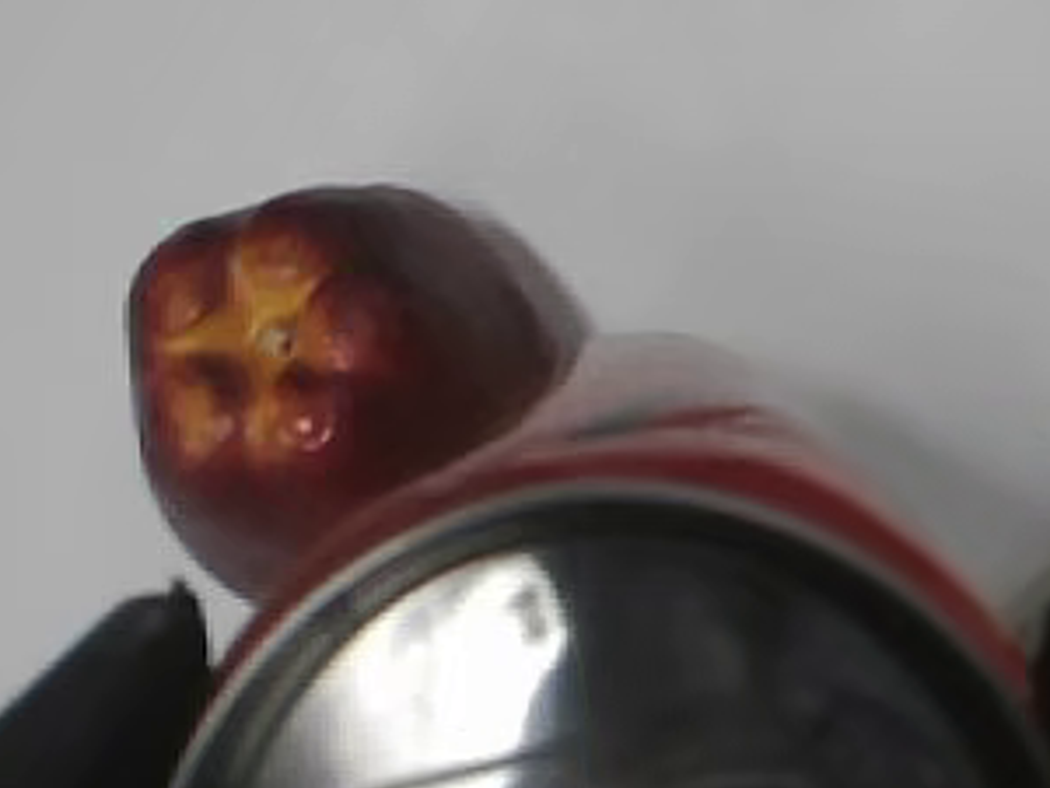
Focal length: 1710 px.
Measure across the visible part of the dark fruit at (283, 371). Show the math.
Physical size ≈ 7.6 cm
Edge pixels: (143, 469), (494, 225)
Size in pixels = √((494 − 143)² + (469 − 225)²) = 427 px
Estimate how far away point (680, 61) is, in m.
0.321
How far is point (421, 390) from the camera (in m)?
0.270
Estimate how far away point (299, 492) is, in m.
0.266
